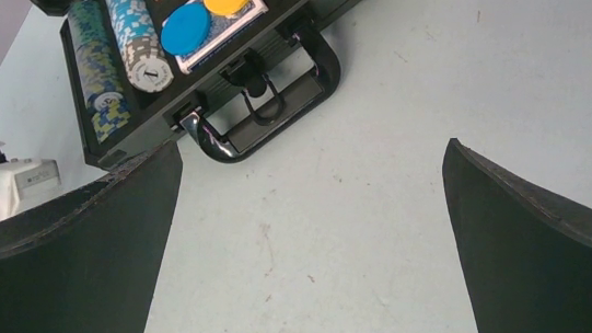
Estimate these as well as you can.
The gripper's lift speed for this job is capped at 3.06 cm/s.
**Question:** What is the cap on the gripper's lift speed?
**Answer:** The lift speed is capped at 3.06 cm/s.

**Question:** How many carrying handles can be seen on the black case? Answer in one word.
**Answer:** One

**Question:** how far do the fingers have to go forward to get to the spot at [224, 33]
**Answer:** 21.2 centimetres.

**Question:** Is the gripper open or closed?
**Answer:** The gripper is open.

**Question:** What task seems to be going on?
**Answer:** The robot seems to be handling poker chips, either packing them into a case or taking them out.

